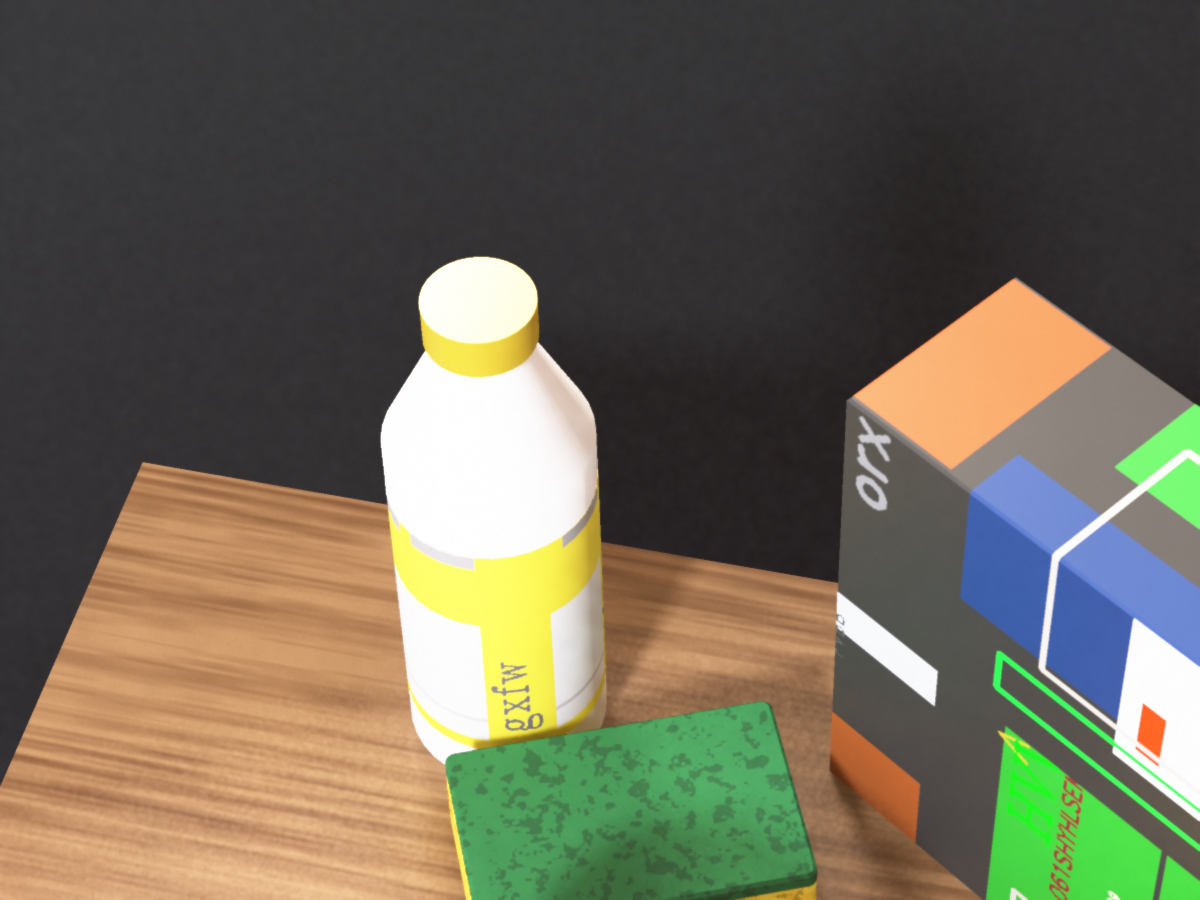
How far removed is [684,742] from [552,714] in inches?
1.54

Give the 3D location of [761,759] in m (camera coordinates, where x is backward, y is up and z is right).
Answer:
(-0.915, -0.086, 0.045)

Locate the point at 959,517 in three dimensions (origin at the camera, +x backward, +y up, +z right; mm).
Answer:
(-817, -17, 89)

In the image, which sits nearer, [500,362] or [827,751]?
[500,362]

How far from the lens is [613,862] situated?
89.4cm

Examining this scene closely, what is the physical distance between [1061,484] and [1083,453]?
0.01 meters

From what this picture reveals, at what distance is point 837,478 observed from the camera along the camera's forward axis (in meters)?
1.41

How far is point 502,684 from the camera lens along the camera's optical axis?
0.91 meters

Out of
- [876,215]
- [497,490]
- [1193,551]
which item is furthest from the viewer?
[876,215]

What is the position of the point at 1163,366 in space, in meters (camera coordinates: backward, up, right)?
(-1.400, 0.035, 0.238)

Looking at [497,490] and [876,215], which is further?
[876,215]

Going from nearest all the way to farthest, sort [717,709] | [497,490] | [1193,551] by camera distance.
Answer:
[1193,551] → [497,490] → [717,709]

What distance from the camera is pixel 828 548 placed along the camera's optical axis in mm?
1441

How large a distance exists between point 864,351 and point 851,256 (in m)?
0.06

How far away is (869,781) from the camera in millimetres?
932

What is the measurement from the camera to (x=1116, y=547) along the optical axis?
0.79 meters

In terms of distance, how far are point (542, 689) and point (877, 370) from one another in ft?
1.54

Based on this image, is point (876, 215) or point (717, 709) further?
point (876, 215)

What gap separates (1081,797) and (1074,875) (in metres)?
0.03

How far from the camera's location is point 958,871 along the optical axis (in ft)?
3.02

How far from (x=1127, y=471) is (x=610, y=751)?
184 millimetres

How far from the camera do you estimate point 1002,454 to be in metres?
0.81

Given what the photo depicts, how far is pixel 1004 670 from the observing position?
84.0 cm
